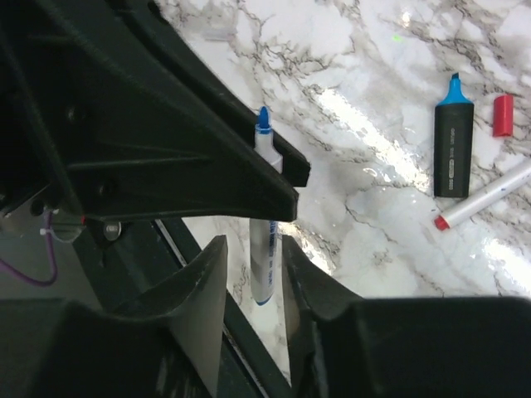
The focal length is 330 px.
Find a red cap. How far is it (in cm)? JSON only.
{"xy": [502, 124], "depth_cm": 24.2}
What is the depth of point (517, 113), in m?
0.247
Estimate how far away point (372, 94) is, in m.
0.294
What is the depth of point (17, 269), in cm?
48.9
